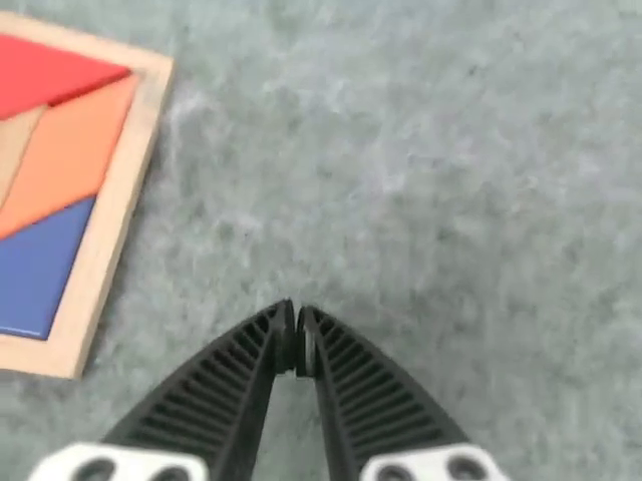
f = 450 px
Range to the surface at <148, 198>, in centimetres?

Looks like 16.6 centimetres.

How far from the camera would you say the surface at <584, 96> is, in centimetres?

About 23.2 centimetres.

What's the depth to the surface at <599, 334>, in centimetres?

Close to 19.1 centimetres.

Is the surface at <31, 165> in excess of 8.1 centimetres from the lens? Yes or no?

Yes

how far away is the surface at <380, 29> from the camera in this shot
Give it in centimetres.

21.6 centimetres, roughly.

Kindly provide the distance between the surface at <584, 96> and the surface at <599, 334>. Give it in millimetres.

approx 121 millimetres

